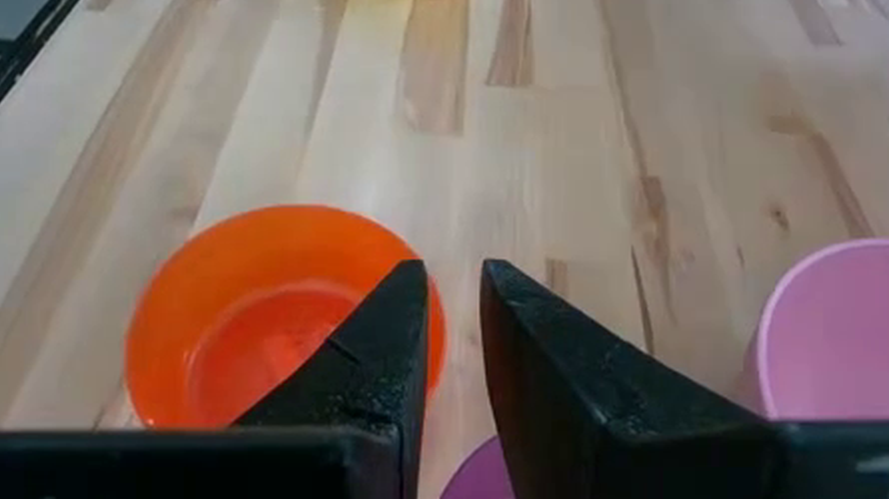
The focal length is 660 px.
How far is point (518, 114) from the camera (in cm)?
39.2
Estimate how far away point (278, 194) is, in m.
0.344
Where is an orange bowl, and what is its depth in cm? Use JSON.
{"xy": [262, 284], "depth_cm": 29.6}
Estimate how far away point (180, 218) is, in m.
0.330
